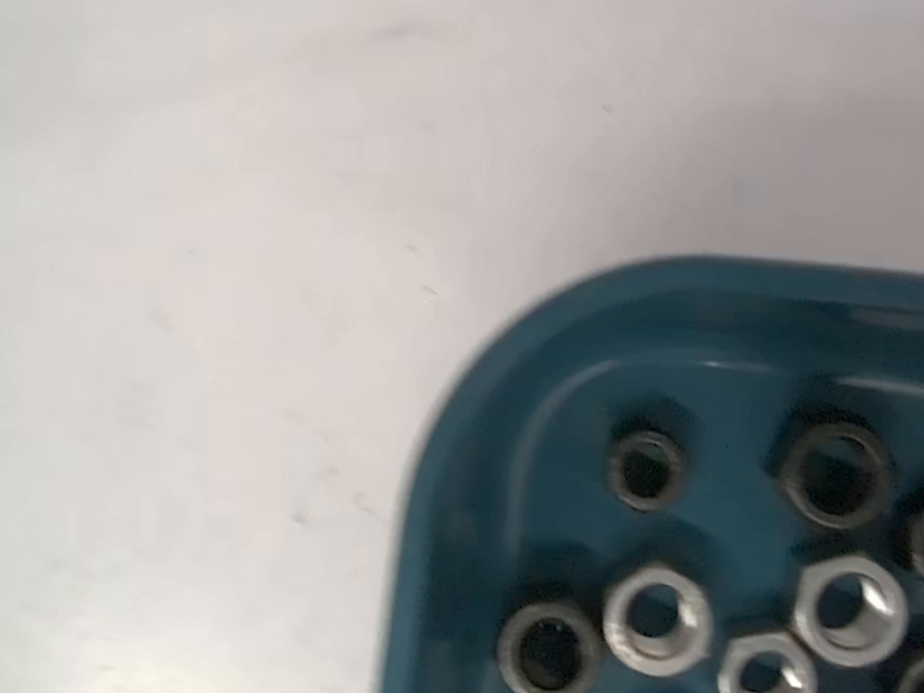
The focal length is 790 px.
If the camera pans left, does the silver nut located at (855, 636) leave the frame earlier or later than whatever is at the centre right now?
earlier
If the silver nut located at (855, 636) were nudged toward the picture's centre line, which way would it travel, left or right?
left
